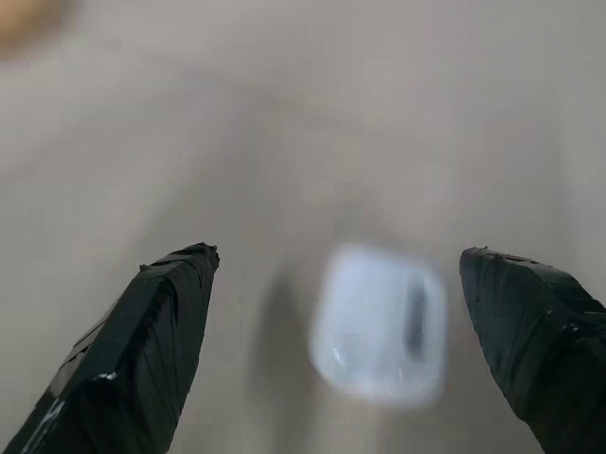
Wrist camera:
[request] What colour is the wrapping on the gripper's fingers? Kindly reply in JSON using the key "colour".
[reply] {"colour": "black"}
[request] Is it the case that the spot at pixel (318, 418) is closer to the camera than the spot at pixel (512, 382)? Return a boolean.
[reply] false
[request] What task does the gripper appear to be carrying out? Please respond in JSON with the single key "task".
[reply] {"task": "apparently approaching a small object on the surface below, possibly to pick it up"}
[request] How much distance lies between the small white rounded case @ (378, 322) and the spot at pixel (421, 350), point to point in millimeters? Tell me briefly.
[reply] ~17 millimetres
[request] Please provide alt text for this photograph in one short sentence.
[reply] A blurry view between two gripper fingers of a small, rounded white object on a pale surface.
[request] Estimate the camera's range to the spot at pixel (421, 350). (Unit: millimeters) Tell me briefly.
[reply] The camera is 127 millimetres from the spot at pixel (421, 350).
